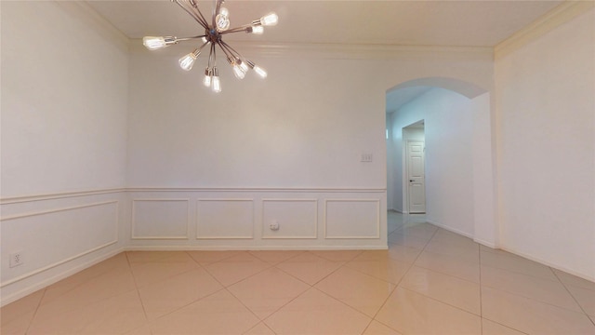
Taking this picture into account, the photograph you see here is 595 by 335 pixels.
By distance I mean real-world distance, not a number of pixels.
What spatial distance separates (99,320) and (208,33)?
223 cm

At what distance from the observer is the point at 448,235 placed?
3650 millimetres

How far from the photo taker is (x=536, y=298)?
5.98ft

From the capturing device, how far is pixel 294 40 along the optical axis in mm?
2920

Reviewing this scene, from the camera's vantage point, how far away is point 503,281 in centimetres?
211

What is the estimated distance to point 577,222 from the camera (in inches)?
88.2

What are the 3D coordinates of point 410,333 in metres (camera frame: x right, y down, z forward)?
(0.75, 1.10, 1.42)

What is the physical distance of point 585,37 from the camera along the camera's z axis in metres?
2.19

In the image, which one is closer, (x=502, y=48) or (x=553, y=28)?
(x=553, y=28)

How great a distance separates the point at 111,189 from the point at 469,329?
3786 mm

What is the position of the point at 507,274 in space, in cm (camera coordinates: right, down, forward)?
(220, 113, 224)

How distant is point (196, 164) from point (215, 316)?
6.38 ft

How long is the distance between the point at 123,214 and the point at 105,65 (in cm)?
188

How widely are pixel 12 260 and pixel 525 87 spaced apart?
565 cm

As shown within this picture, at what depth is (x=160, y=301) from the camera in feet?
5.82

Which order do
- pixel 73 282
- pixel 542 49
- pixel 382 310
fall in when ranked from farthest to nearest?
pixel 542 49
pixel 73 282
pixel 382 310

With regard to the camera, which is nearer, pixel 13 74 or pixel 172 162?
pixel 13 74

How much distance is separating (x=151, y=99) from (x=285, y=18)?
2.08 metres

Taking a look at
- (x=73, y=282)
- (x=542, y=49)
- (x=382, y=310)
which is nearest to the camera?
(x=382, y=310)

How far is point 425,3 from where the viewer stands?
7.45 feet

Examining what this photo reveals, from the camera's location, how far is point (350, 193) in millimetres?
3031

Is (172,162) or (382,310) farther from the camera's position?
(172,162)

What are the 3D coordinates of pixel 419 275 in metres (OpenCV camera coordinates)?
(1.27, 1.12, 2.22)
